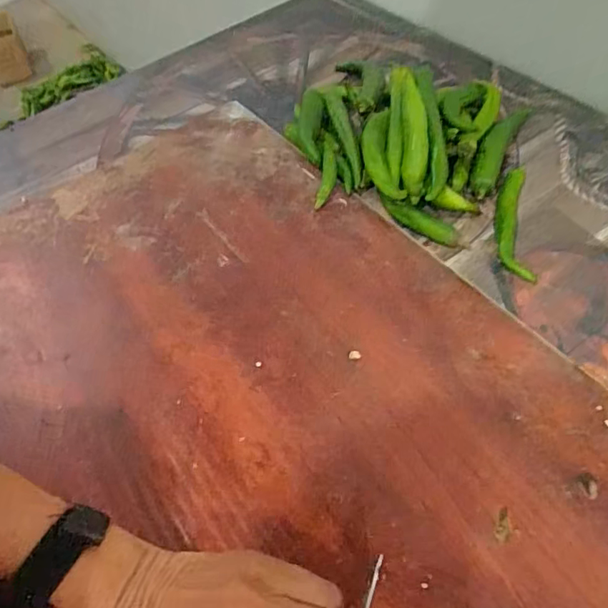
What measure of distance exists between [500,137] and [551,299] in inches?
8.47

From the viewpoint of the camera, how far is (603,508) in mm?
335

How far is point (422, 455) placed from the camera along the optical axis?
0.369 m

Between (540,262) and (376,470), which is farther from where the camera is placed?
(540,262)

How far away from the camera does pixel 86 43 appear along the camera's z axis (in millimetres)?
2232

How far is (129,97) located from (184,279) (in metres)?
0.369

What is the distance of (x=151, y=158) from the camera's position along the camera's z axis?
0.613 meters

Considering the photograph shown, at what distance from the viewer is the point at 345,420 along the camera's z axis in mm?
392

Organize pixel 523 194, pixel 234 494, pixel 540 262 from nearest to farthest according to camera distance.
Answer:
pixel 234 494 < pixel 540 262 < pixel 523 194

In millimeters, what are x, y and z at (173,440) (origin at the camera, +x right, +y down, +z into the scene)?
(-96, 100, 394)

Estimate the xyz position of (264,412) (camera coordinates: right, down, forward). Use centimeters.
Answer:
(-3.0, 8.1, 40.2)

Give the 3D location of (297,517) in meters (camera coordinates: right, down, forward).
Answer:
(-0.004, 0.139, 0.350)

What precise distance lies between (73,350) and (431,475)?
1.005ft

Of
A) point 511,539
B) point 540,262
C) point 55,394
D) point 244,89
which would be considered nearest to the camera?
point 511,539

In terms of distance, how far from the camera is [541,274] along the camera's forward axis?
18.43 inches

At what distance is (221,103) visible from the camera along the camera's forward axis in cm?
68.1

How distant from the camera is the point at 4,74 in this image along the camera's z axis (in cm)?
213.2

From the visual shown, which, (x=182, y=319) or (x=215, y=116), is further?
(x=215, y=116)

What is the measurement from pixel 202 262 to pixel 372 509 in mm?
269

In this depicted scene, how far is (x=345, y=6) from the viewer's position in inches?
32.33

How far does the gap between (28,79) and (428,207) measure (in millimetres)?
2116

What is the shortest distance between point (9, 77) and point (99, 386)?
2.215 meters

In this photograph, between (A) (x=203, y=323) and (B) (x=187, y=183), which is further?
(B) (x=187, y=183)
